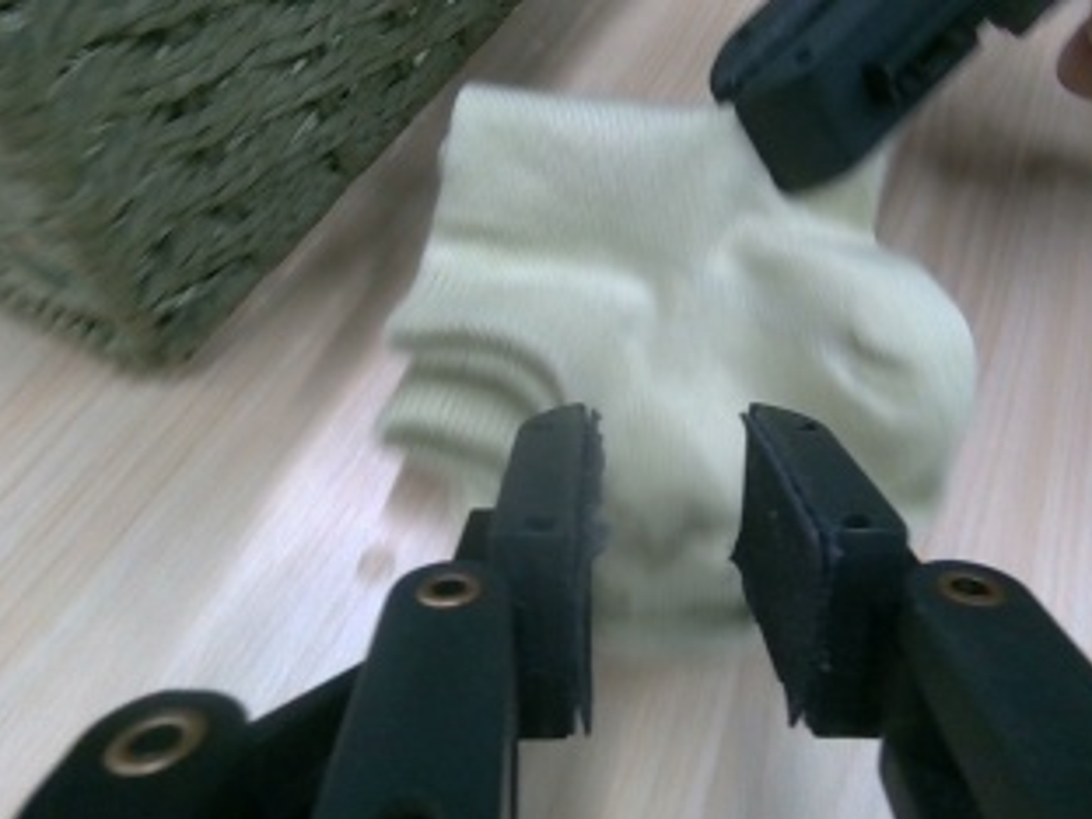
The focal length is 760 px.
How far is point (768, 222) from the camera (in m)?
0.12
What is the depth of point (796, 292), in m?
0.11
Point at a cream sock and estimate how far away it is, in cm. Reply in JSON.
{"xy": [659, 292], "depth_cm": 10.8}
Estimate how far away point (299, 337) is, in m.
0.15
